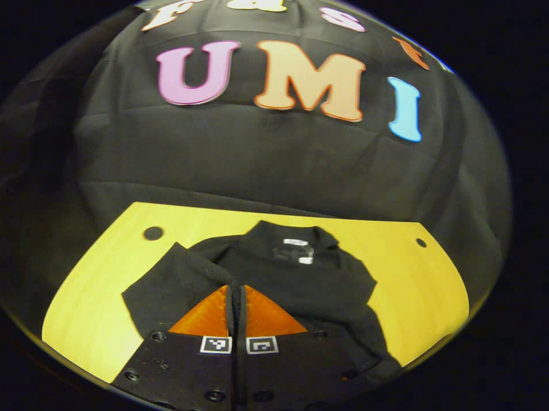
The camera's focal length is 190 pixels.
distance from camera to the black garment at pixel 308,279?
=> 288 millimeters
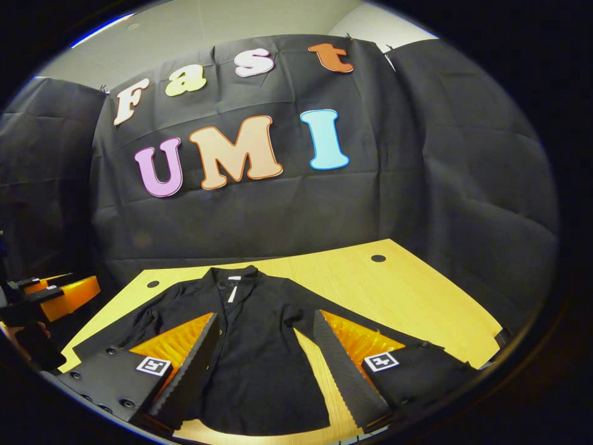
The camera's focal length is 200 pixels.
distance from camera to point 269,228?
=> 879 millimeters
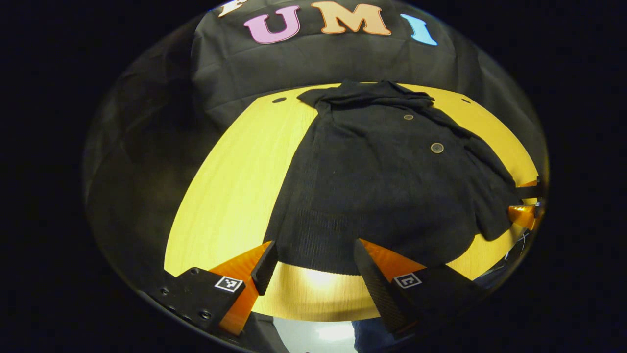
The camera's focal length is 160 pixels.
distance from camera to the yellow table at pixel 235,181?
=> 230 millimeters
